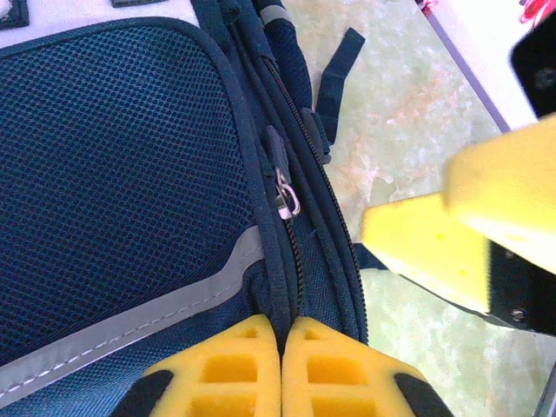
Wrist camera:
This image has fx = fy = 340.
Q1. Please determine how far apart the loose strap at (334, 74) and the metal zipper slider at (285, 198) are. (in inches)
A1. 12.4 inches

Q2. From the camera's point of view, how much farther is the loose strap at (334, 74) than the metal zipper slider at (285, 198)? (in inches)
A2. 10.8 inches

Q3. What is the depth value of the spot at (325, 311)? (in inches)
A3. 4.0 inches

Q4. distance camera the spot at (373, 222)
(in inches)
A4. 5.7 inches

